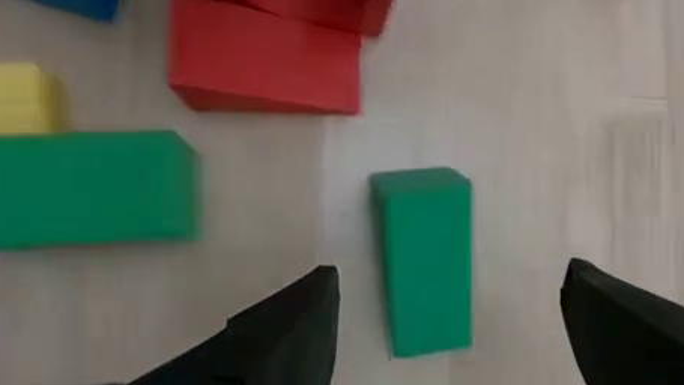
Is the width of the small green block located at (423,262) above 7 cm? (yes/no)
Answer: no
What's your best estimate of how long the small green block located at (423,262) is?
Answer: 6.4 cm
